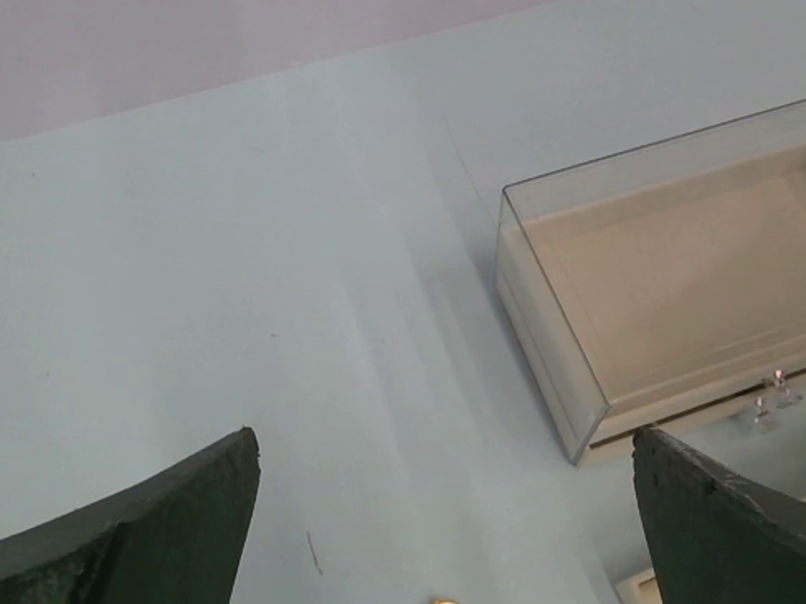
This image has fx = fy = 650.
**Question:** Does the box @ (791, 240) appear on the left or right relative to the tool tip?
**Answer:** right

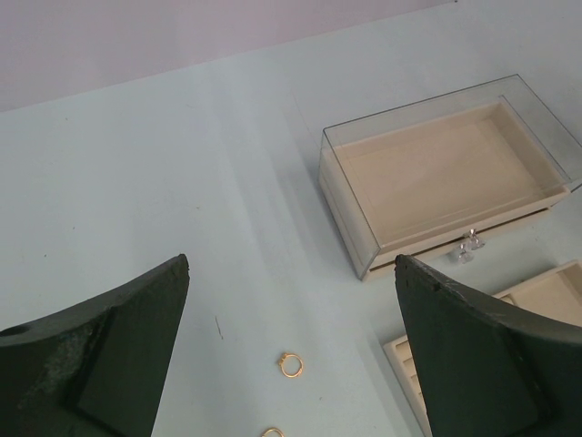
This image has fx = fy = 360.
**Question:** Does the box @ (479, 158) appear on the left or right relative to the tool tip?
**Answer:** right

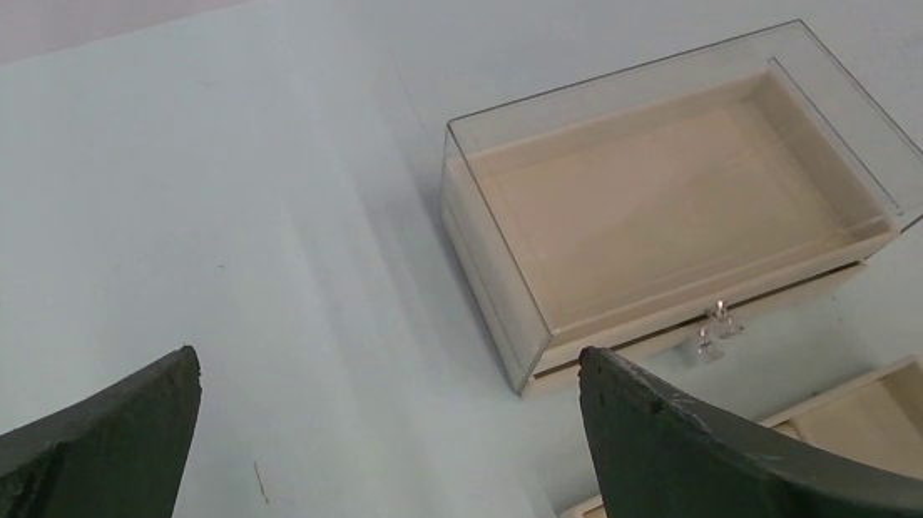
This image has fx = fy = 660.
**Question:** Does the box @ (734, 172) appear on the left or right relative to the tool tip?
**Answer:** right

